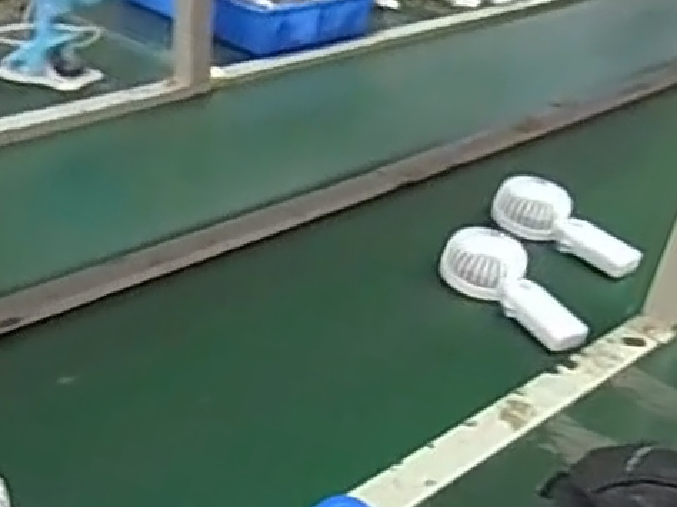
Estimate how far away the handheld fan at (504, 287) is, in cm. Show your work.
Edge pixels: (446, 242), (588, 333)
Actual size ~ 17.5 cm
Apparent size = sqrt((588 - 446)**2 + (333 - 242)**2) = 169 px
Focal length ~ 940 px
Depth = focal length * actual size / apparent size = 940 * 17.5 / 169 = 97.3 cm
